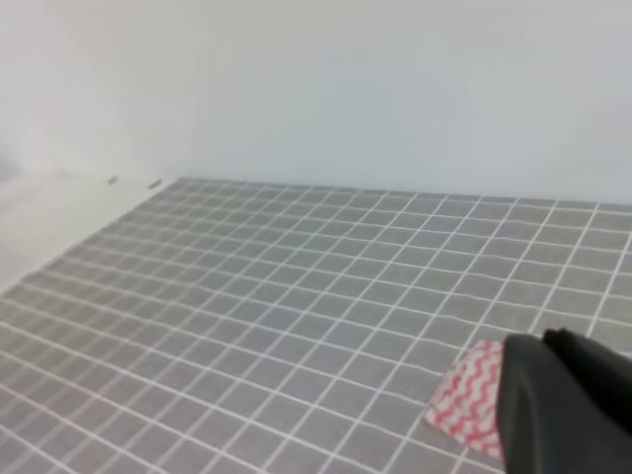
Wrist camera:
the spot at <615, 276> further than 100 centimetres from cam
No.
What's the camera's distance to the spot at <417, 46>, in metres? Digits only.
0.672
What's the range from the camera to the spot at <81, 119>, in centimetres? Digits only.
100.6
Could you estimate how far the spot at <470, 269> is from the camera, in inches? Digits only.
25.4
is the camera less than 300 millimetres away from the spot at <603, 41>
No.
